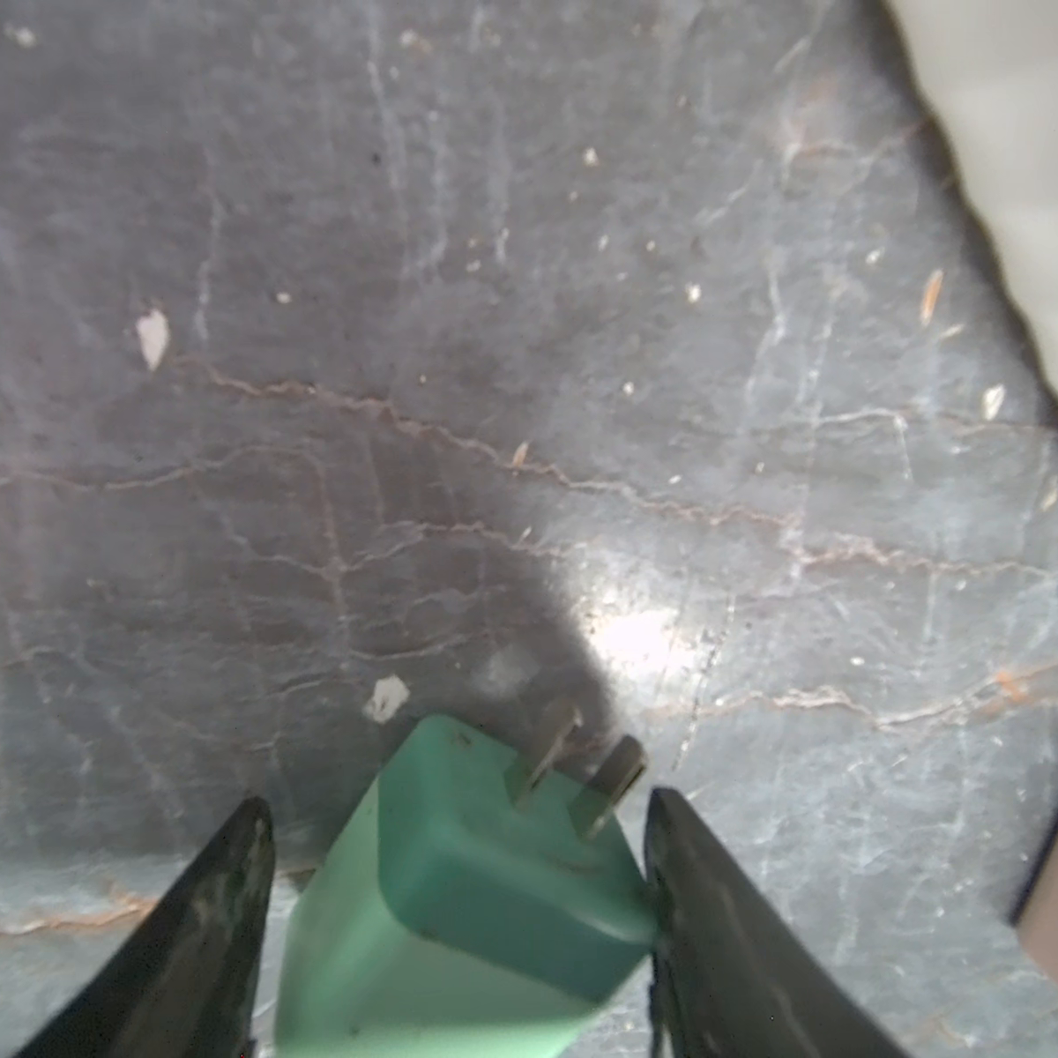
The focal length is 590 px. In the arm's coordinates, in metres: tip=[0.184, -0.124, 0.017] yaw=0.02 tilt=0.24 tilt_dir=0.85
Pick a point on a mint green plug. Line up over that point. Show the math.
Mint green plug: at (465, 907)
Spot straight below the gripper: (446, 852)
Offset right in the image ≈ -0.001 m
Offset up in the image ≈ 0.011 m (measured parallel to the ground, though from here the point appears below the landing spot)
Image right, in the arm's axes = (cos(yaw), sin(yaw)) = (cos(0.02), sin(0.02)) = (1.000, 0.020)
Image up, in the arm's axes = (-sin(yaw), cos(yaw)) = (-0.020, 1.000)
Move = offset right * image right + offset up * image up = -0.001 * (1.000, 0.020) + 0.011 * (-0.020, 1.000) = (-0.001, 0.011) m
Target = tip + move = (0.184, -0.124) + (-0.001, 0.011) = (0.183, -0.113) m
Distance to move = sqrt((-0.001)^2 + 0.011^2) = 0.011 m
Lined up before moving (within 0.02 m)? 0.011 < 0.02, so yes
